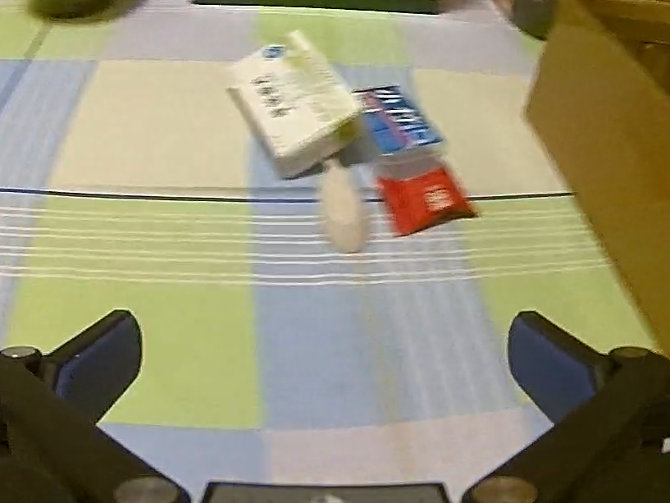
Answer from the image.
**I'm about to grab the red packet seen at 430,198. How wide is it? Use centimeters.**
Roughly 3.7 centimetres

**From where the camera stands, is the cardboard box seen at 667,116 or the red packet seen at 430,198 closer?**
The cardboard box

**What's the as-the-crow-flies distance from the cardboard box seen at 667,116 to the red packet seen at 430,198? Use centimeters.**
Roughly 16.8 centimetres

